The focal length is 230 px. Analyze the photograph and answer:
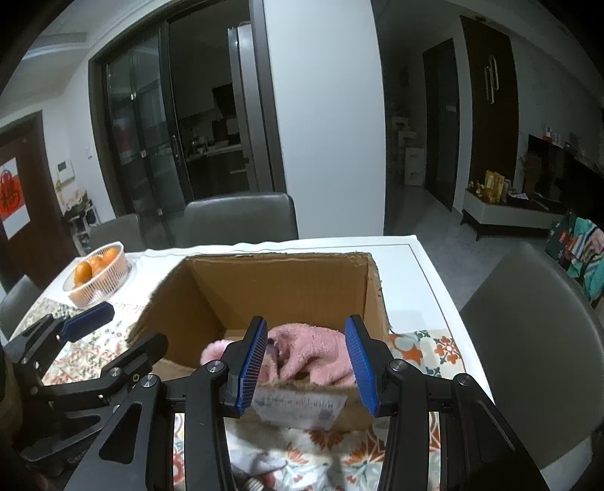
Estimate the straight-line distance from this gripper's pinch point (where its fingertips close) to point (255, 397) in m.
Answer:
0.083

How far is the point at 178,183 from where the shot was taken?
1.492 meters

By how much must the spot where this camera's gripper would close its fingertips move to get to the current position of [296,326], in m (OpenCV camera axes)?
(-0.013, 0.047, 0.156)

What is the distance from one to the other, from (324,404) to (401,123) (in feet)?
12.821

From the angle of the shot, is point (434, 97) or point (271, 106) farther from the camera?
point (434, 97)

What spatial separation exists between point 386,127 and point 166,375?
1401 millimetres

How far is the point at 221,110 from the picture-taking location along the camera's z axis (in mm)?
2880

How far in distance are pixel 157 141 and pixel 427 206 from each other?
285.5 cm

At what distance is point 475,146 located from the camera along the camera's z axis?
5.286 feet

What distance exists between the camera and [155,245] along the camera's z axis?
1.787 metres

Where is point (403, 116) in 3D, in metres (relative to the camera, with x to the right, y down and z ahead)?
(1.536, -2.238, 2.901)

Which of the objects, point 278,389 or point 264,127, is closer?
point 278,389

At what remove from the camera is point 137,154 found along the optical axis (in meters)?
1.342

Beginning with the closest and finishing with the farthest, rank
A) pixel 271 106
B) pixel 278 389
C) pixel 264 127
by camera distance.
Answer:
pixel 278 389, pixel 271 106, pixel 264 127

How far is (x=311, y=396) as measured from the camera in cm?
13.8

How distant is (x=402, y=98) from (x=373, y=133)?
8.761ft

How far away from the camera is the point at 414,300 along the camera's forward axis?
0.379m

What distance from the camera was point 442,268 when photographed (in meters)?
1.566

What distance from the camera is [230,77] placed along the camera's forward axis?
2493 millimetres

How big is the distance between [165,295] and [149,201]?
6.024 ft

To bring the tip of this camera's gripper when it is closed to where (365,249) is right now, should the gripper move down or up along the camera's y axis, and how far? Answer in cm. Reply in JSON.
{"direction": "up", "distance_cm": 6.1}

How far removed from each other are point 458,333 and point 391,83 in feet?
12.551

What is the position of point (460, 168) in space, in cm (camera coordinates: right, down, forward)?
(167.9, -99.0, 196.6)

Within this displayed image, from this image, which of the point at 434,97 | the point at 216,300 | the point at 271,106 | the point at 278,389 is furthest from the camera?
the point at 434,97

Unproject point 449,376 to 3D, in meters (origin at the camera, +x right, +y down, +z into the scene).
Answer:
(0.199, 0.160, 0.246)

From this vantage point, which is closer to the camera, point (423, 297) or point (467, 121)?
point (423, 297)

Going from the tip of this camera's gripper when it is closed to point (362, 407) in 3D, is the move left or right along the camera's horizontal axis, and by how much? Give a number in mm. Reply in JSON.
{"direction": "right", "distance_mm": 43}
